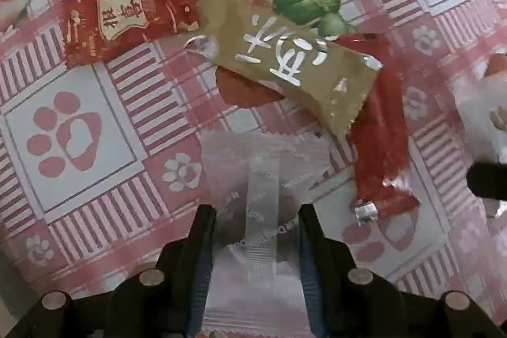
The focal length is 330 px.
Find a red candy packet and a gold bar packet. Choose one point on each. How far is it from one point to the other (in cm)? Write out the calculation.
Red candy packet: at (106, 24), depth ≈ 13.3 cm
Gold bar packet: at (329, 78), depth ≈ 13.8 cm
Offset across the image ≈ 10.3 cm
Depth offset = 13.8 − 13.3 = 0.5 cm
Straight-line distance = √(offset across the image² + depth offset²) = √(10.3² + 0.5²) = 10.3 cm
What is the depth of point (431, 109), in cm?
16.7
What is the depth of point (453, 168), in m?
0.17
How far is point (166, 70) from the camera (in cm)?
15.6
